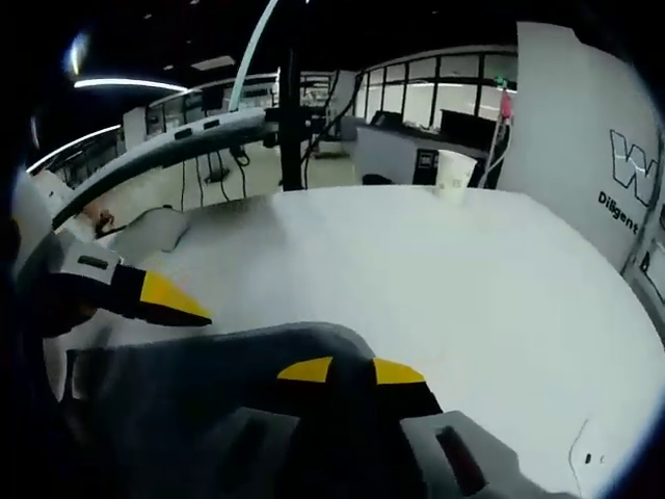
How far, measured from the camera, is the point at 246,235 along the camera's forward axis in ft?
0.75

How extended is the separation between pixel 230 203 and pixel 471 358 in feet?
1.16

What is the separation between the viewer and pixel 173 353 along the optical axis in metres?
0.10

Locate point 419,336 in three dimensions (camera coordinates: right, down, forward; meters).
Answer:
(0.052, 0.054, 0.140)

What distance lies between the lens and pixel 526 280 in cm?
19.2

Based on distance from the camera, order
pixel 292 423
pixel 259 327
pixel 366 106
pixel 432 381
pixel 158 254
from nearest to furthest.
1. pixel 292 423
2. pixel 432 381
3. pixel 259 327
4. pixel 158 254
5. pixel 366 106

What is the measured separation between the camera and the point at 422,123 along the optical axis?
349.3 cm

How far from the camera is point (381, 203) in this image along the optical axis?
0.32 m

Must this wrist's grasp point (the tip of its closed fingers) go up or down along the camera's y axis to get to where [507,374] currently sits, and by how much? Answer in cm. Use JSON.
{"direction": "down", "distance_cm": 2.8}

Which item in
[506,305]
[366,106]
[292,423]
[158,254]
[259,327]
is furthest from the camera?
[366,106]

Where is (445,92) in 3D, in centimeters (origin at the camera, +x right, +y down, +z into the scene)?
(175.7, -290.6, 269.5)

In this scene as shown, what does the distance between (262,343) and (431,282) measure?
0.481 ft

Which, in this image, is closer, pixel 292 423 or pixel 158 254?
pixel 292 423

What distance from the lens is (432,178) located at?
1.78 meters

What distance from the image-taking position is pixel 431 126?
331.1cm

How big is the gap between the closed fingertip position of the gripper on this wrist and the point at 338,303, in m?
0.04

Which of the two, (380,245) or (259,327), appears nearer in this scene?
(259,327)

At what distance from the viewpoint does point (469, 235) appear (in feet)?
0.85

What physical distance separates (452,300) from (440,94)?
430.4 cm

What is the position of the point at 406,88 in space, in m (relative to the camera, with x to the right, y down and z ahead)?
(1.341, -3.649, 3.528)

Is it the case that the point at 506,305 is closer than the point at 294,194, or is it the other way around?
the point at 506,305

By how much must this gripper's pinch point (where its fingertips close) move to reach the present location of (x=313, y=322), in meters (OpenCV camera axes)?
(-0.032, -0.012, 0.016)

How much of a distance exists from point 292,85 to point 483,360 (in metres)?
0.40

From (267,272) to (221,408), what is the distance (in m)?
0.12

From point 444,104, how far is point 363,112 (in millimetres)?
3058

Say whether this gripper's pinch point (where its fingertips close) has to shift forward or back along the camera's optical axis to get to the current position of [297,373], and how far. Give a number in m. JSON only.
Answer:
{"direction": "back", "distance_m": 0.041}

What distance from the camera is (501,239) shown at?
10.29 inches
